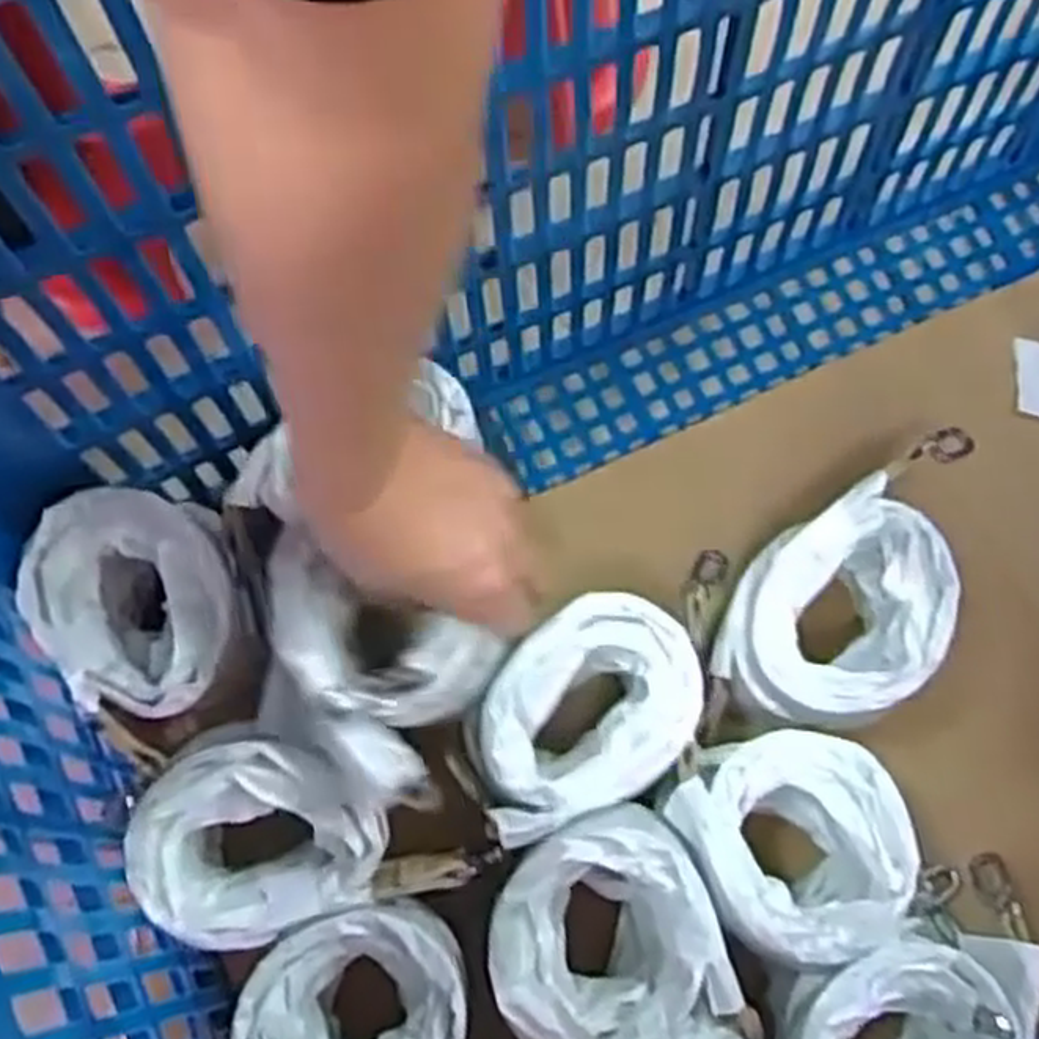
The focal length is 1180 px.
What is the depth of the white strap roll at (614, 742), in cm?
54.7
